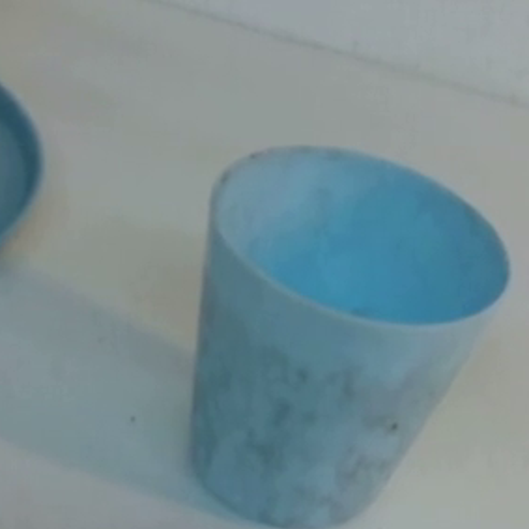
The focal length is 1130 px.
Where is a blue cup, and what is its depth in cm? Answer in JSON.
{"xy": [335, 333], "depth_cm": 27.1}
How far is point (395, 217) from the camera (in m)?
0.32
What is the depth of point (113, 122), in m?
0.48
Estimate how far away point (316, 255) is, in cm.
33.1
